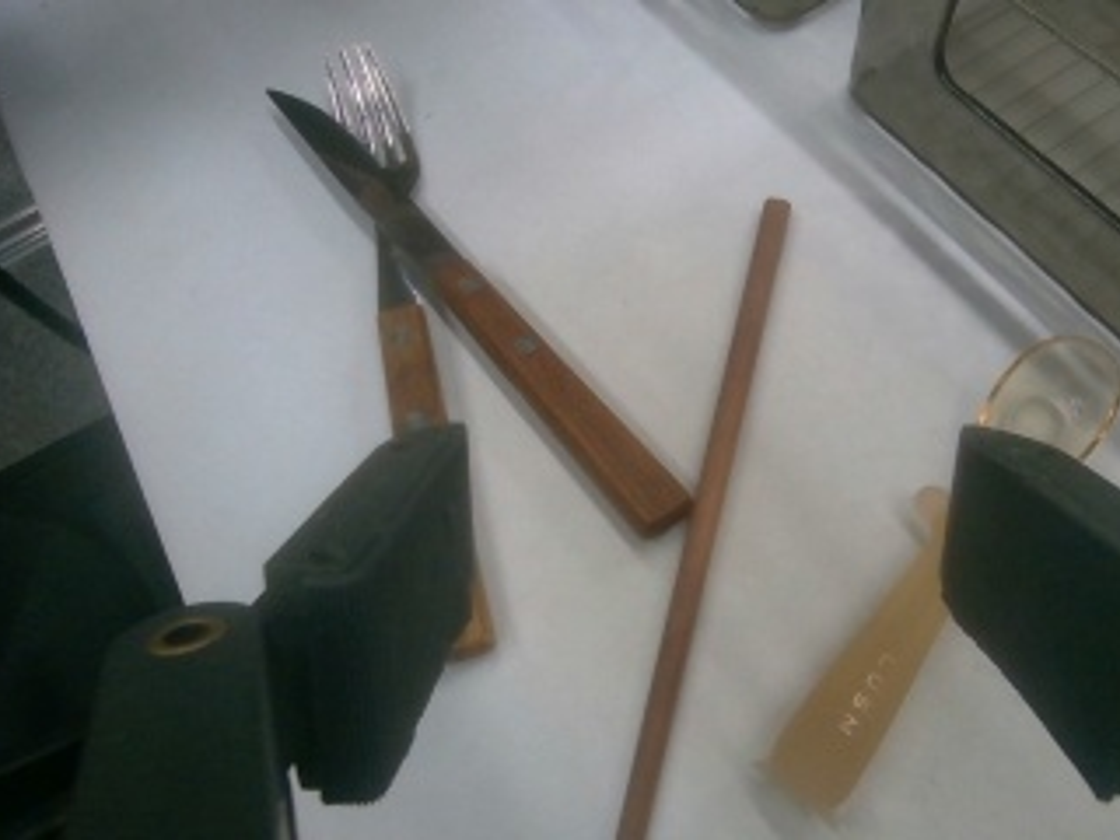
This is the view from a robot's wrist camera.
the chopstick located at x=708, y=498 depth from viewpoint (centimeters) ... 19
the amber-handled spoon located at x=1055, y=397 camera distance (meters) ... 0.20
